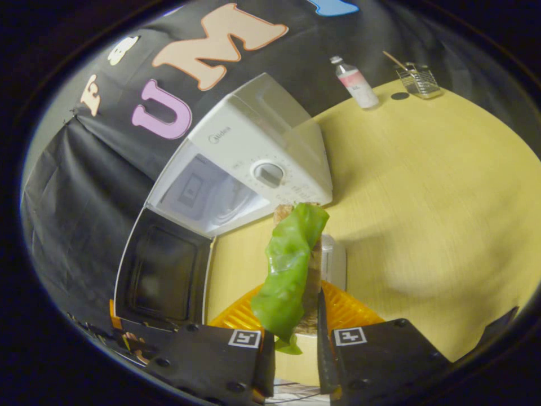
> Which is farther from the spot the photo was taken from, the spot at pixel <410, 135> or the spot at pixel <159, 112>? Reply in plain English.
The spot at pixel <159, 112>, I'd say.
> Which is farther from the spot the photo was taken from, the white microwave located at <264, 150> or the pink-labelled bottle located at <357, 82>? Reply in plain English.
The pink-labelled bottle, I'd say.
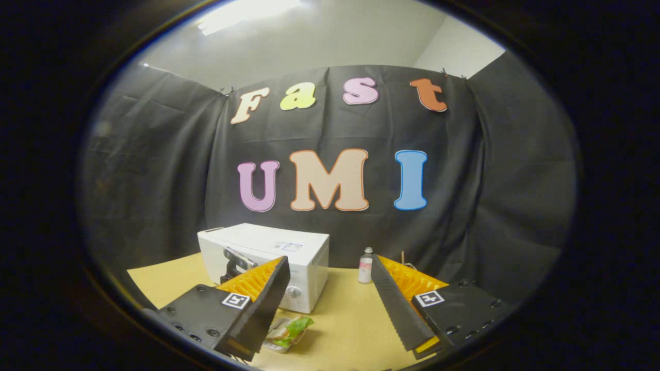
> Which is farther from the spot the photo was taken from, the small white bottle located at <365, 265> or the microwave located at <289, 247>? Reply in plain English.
The small white bottle, I'd say.
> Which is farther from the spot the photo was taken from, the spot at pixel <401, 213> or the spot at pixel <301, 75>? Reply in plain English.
The spot at pixel <301, 75>, I'd say.
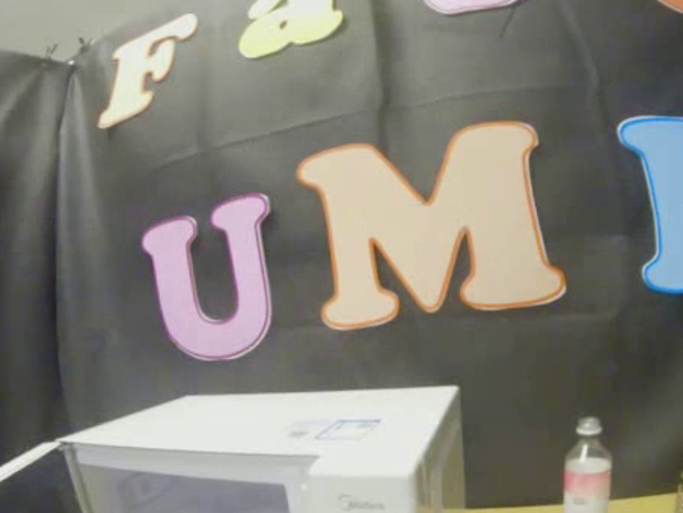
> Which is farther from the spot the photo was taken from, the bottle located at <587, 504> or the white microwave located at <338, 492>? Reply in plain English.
The bottle, I'd say.
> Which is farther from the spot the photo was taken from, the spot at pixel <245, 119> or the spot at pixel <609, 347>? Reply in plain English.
The spot at pixel <245, 119>, I'd say.
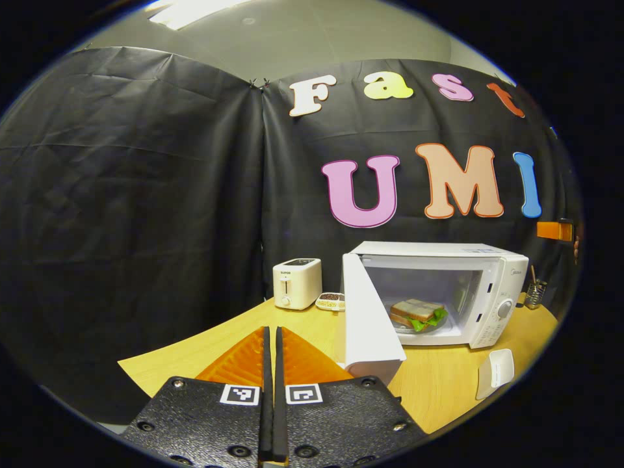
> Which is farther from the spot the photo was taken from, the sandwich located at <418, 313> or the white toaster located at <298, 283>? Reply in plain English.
The white toaster, I'd say.
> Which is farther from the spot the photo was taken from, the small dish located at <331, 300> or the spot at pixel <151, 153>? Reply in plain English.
The small dish located at <331, 300>, I'd say.
